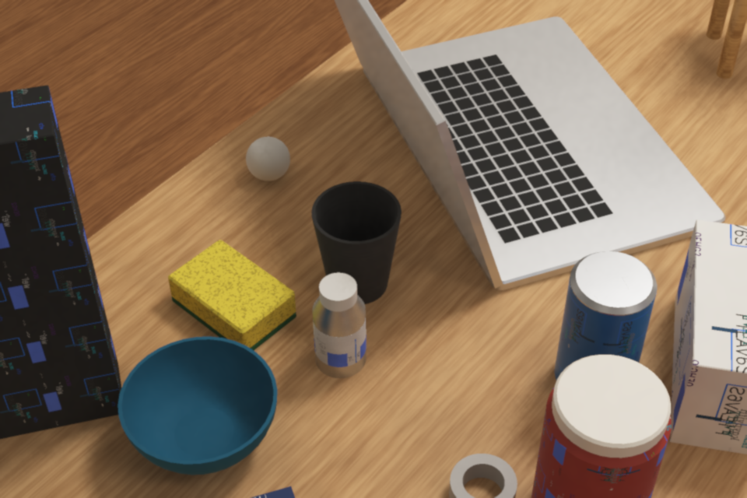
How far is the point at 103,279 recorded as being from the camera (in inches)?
42.41

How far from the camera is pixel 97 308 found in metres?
0.88

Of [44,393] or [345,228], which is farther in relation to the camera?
[345,228]

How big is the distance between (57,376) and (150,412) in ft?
0.27

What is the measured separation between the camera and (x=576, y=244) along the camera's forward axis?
1.09 m

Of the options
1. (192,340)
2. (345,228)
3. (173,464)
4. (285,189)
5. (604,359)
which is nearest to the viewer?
(604,359)

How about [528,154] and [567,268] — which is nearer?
[567,268]

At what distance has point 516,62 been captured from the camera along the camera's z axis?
1279mm

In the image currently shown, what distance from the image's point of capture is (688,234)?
110.5 cm

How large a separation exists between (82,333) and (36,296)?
54 millimetres

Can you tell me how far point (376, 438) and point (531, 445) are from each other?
123 millimetres

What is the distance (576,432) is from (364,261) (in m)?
0.28

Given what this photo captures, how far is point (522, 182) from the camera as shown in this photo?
1.15 metres

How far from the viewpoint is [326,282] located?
37.44 inches

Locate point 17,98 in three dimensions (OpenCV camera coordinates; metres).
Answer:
(-0.234, -0.099, 0.786)

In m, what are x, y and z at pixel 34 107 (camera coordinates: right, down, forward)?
(-0.221, -0.092, 0.779)

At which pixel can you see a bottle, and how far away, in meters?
(339, 327), 0.952 meters

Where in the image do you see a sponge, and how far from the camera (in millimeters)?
[233, 296], 1018 millimeters

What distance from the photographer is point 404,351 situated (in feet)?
3.34
